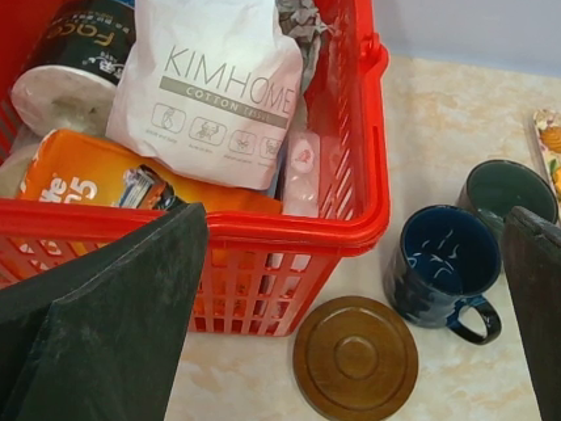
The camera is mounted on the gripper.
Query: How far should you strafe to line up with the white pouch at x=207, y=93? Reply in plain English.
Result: The lateral offset of the white pouch at x=207, y=93 from the gripper fingertips is 3.8 inches left.
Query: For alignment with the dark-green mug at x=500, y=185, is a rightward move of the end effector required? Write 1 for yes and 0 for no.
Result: 1
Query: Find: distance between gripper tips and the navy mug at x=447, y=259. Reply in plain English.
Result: The distance separating the navy mug at x=447, y=259 from the fingertips is 14.9 inches.
